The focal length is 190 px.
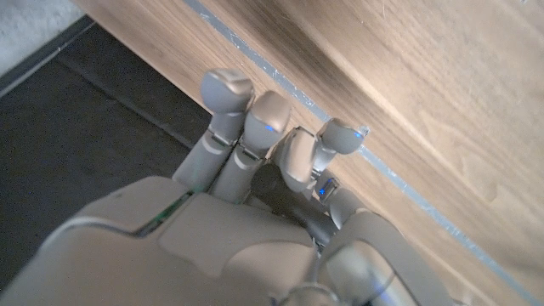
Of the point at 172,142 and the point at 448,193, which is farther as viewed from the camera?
the point at 172,142

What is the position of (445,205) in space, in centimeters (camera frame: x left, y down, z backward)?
(-26.3, 6.5, -29.1)

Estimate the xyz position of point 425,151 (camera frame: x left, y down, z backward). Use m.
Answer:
(-0.189, -0.009, -0.238)

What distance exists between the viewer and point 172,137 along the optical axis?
465 mm

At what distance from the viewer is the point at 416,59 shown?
0.17 metres

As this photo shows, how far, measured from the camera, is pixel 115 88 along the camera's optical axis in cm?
44.9

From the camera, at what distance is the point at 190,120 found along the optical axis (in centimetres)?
48.8

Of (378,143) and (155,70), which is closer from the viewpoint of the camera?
(378,143)

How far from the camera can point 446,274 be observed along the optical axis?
479mm

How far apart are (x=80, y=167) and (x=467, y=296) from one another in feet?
3.25

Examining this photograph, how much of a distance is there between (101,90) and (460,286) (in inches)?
39.00

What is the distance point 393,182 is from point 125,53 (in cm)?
65.7

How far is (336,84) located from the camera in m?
0.23

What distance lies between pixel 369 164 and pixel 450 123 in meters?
0.12

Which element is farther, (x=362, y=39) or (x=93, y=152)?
(x=93, y=152)

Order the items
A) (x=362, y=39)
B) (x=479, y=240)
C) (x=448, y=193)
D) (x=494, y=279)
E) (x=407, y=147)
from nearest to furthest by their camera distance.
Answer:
(x=362, y=39) < (x=407, y=147) < (x=448, y=193) < (x=479, y=240) < (x=494, y=279)

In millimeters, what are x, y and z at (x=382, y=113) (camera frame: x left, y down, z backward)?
(-130, -52, -230)

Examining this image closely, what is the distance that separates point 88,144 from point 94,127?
0.117ft

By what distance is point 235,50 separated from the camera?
0.911 feet

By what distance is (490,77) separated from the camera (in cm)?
15.3

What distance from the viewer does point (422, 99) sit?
193 mm

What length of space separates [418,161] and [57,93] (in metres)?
0.70

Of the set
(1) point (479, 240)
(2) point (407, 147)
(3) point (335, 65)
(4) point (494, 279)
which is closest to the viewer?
(3) point (335, 65)
